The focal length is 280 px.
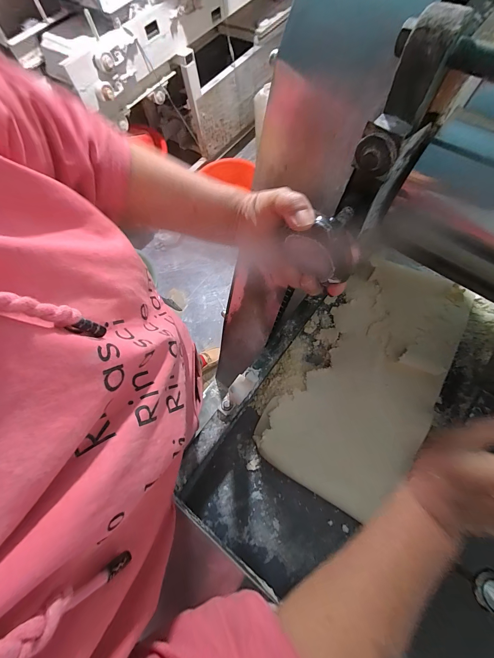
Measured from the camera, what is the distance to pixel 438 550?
21.7 cm

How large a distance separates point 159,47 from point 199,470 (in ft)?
5.57

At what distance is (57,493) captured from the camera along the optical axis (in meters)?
0.14

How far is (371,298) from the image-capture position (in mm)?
607

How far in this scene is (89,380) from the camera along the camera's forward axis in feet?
0.50

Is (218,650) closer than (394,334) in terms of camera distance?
Yes

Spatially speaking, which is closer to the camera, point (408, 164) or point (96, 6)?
point (408, 164)

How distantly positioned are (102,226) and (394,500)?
1.141 ft

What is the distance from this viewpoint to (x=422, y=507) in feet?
0.76

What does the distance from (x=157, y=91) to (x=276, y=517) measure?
5.781ft

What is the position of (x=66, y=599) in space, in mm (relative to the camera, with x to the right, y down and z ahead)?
(-81, 121, 124)

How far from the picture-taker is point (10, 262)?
14.1cm

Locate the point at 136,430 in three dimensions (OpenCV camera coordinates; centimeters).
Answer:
(-6.9, 6.4, 17.6)

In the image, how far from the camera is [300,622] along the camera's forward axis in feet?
0.68

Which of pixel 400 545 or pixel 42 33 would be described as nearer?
pixel 400 545

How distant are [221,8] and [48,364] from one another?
6.467ft

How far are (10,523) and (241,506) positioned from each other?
449 millimetres

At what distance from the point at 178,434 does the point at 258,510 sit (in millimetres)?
367

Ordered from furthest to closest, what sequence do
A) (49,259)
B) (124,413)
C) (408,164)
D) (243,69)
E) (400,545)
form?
(243,69) > (408,164) > (400,545) > (124,413) > (49,259)

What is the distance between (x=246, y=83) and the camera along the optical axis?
173.6 cm

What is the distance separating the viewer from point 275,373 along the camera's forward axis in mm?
556

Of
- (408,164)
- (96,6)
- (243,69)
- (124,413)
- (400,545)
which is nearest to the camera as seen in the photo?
(124,413)

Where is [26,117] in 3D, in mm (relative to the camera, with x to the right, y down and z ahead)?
(-159, -152, 201)
